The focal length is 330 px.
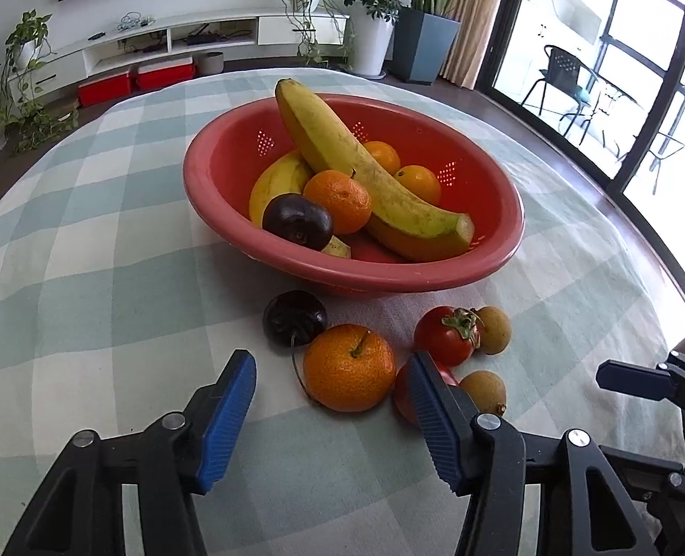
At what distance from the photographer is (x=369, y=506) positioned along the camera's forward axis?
11.7 centimetres

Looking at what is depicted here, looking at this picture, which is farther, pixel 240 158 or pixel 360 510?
pixel 240 158

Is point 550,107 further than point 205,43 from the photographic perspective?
Yes

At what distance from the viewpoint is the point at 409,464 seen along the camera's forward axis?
13.2 centimetres

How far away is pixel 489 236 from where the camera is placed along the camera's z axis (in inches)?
6.33

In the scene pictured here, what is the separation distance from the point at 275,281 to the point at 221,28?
2.07 meters

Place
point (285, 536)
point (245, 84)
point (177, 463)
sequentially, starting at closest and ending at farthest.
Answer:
point (177, 463), point (285, 536), point (245, 84)

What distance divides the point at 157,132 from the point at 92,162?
7.6 cm

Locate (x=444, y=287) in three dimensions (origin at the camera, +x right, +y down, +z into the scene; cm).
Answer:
(4.0, 0.4, 12.3)

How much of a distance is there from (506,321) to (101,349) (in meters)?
0.22

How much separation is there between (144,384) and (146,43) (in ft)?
7.00

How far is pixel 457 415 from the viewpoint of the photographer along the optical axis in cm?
8.1

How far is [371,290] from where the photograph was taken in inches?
4.70

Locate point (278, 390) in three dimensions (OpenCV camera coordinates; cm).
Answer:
(-3.0, 5.3, 14.5)

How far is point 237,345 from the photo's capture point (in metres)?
0.16

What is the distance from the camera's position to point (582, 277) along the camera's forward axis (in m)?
0.23

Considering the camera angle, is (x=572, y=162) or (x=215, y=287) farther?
(x=572, y=162)

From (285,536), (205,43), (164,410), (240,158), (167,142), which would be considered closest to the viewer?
(285,536)

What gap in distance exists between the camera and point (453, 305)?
19.2cm

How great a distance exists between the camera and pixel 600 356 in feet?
0.59

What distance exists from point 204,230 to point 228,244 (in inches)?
0.86

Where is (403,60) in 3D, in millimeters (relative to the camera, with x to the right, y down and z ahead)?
(430, -1482, 1845)

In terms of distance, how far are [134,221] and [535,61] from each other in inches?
118.36
